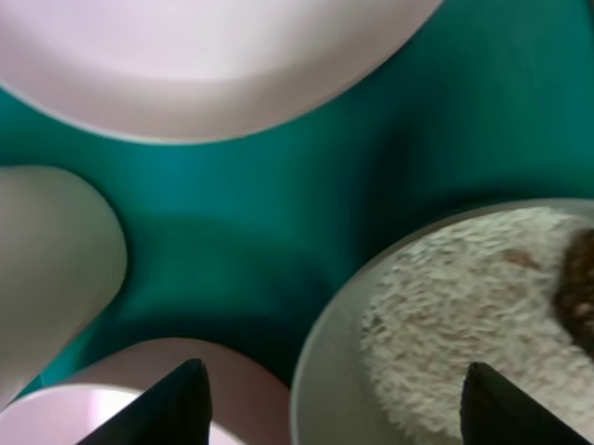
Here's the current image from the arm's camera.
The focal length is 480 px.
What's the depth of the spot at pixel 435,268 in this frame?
Around 14.7 centimetres.

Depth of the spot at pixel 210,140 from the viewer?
Around 13.2 centimetres.

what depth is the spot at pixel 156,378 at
Around 14.2 centimetres.

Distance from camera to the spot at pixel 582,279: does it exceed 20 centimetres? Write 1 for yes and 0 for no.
0

